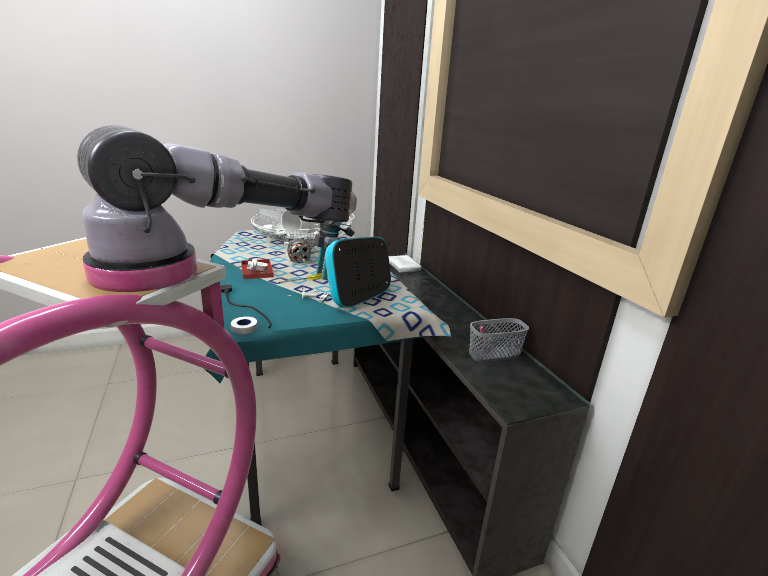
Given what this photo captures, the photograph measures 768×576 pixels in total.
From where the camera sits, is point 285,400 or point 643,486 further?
point 285,400

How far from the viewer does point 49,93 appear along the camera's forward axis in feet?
6.291

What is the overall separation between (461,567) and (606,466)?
0.570m

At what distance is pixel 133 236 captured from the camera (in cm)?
70.8

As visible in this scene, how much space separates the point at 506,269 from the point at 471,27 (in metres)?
0.841

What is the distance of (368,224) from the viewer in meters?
2.681

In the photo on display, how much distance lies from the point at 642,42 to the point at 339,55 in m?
1.686

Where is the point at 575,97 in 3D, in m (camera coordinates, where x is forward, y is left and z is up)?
(1.108, -0.483, 0.480)

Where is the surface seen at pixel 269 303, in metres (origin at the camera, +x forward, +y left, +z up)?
(1.312, 0.342, -0.046)

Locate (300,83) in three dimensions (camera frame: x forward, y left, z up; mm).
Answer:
(2249, 428, 1047)

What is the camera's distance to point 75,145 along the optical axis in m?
2.021

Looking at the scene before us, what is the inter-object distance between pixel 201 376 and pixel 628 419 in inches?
74.26

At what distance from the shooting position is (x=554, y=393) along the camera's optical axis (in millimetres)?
1189

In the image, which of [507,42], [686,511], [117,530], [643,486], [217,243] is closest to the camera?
[686,511]

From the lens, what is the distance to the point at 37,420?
1.846 metres

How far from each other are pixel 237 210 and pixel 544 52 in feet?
5.658

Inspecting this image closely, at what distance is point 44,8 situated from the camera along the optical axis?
1808mm

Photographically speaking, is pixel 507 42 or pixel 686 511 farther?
pixel 507 42

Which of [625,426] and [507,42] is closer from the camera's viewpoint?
[625,426]

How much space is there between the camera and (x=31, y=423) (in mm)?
1828

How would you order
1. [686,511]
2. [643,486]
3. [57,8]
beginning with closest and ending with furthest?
1. [686,511]
2. [643,486]
3. [57,8]

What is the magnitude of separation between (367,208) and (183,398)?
142.6cm

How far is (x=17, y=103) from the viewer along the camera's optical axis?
1.893m
